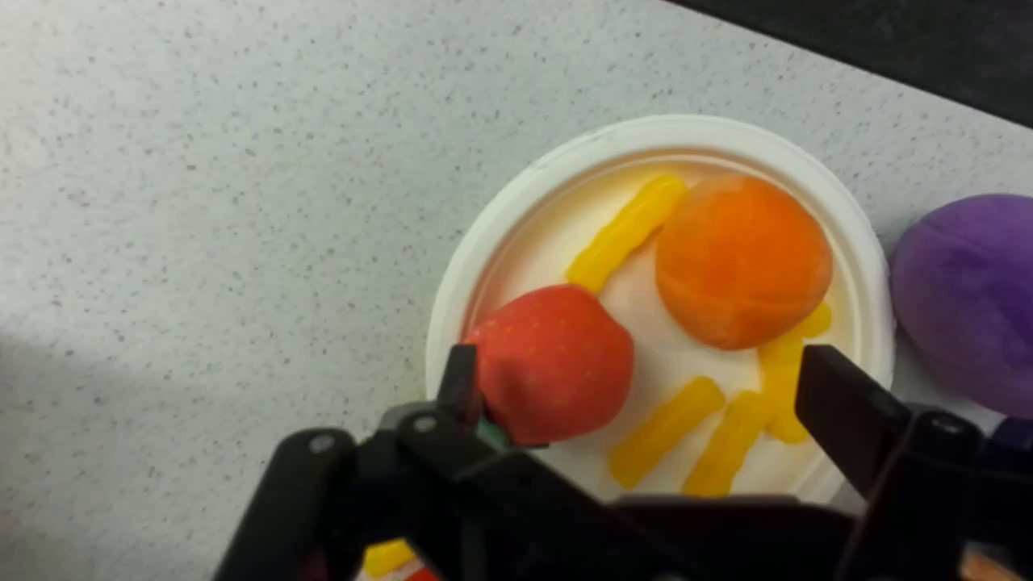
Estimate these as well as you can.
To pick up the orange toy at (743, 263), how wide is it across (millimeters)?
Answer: roughly 52 mm
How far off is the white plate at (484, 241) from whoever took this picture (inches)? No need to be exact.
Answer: roughly 8 in
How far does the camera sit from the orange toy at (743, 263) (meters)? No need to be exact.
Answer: roughly 0.18 m
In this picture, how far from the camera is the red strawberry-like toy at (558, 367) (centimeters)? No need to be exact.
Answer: roughly 18 cm
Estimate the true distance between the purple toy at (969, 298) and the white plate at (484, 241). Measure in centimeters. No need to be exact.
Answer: roughly 16 cm
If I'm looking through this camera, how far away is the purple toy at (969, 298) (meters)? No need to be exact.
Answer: roughly 0.19 m
